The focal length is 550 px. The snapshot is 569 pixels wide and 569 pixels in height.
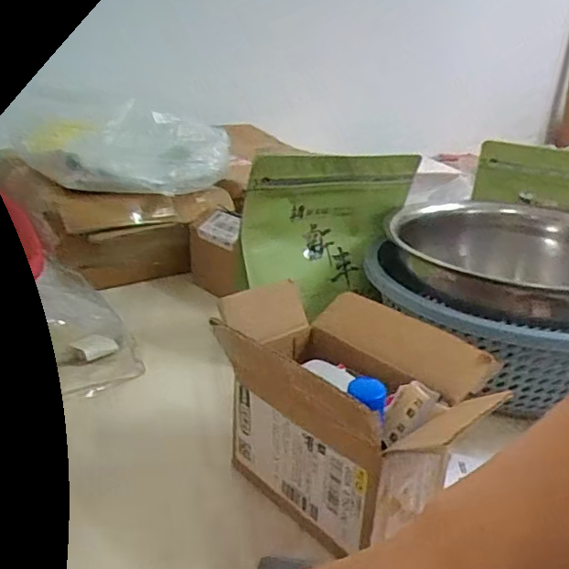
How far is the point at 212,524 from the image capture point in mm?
410

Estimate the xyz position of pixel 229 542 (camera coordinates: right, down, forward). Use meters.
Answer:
(-0.040, 0.185, 0.392)

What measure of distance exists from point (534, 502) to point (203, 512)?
0.890ft

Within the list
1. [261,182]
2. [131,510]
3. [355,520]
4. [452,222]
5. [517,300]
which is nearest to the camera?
[355,520]

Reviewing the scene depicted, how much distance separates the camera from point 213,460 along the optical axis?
1.554ft

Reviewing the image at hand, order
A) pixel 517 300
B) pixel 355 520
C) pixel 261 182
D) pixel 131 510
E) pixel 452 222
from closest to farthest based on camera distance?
pixel 355 520, pixel 131 510, pixel 517 300, pixel 261 182, pixel 452 222

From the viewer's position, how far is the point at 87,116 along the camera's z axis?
0.833 metres

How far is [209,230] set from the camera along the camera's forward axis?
28.75 inches

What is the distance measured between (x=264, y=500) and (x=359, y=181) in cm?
35.3

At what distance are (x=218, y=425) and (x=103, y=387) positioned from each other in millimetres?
119

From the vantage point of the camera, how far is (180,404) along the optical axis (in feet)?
1.761

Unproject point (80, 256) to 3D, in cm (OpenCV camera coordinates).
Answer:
(-26.1, -3.6, 69.8)

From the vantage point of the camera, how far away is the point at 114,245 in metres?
0.711

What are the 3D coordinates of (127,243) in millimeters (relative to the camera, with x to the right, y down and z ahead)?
(-207, -54, 721)

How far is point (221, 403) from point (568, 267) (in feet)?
1.254

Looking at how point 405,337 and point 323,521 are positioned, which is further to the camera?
point 405,337

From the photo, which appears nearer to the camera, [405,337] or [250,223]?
[405,337]

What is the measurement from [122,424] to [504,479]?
1.193 ft

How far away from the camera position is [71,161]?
690 mm

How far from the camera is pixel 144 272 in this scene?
0.763 metres

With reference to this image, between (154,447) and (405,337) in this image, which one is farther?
(154,447)

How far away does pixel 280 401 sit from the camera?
372 millimetres

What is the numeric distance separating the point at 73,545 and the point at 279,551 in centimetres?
14.6
